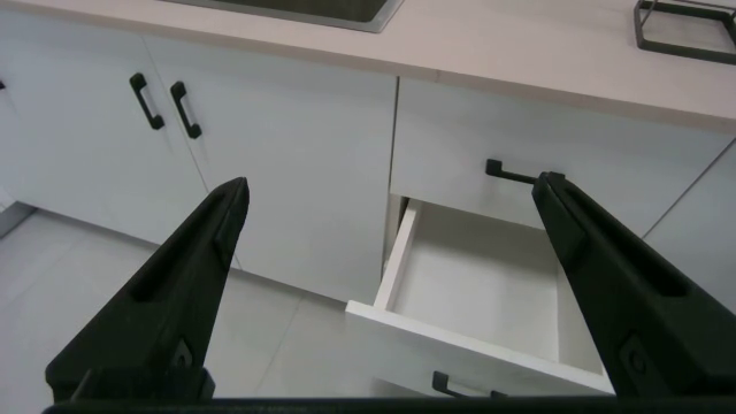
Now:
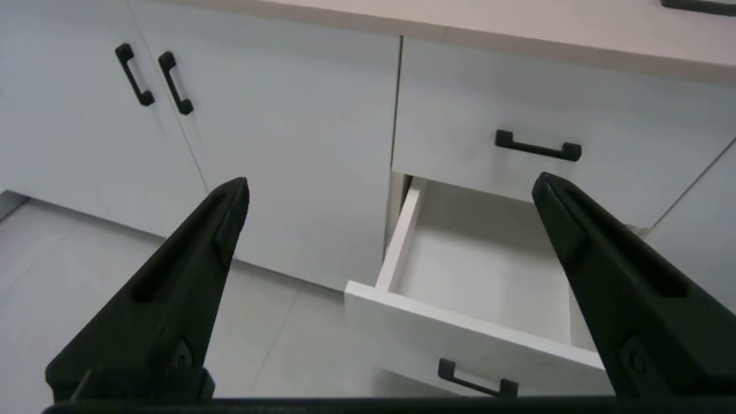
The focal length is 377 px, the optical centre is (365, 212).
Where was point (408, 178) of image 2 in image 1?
[405, 200]
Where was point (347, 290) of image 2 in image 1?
[348, 309]
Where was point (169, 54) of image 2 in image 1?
[180, 84]
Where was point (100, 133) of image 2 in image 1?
[111, 152]
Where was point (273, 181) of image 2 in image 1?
[276, 199]
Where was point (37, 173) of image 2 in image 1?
[47, 186]
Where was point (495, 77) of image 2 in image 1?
[485, 113]
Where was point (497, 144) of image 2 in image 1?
[487, 172]
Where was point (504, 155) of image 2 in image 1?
[494, 183]
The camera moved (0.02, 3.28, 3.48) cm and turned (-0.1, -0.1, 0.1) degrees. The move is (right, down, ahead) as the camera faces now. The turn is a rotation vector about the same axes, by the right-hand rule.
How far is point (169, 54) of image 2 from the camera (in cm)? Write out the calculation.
Match in image 1: (180, 84)
Lens distortion: small
Corrected for the turn = (180, 84) rotated by (0.1, 0.1, -0.1) degrees = (180, 84)
Parallax in y = 84 - 54 = 30 px
Pixels from centre = 84 - 212 = -128 px
Depth = (focal length × move down - pixels from centre × move ahead) / parallax = (377 × 3.28 - (-128) × 3.48) / 30 = (1236.56 - (-445.44)) / 30 = 1682 / 30 = 56.1 cm
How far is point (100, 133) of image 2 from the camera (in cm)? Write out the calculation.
Match in image 1: (111, 152)
Lens distortion: small
Corrected for the turn = (111, 152) rotated by (0.1, 0.1, -0.1) degrees = (112, 152)
Parallax in y = 152 - 133 = 19 px
Pixels from centre = 152 - 212 = -60 px
Depth = (focal length × move down - pixels from centre × move ahead) / parallax = (377 × 3.28 - (-60) × 3.48) / 19 = (1236.56 - (-208.8)) / 19 = 1445.36 / 19 = 76.1 cm
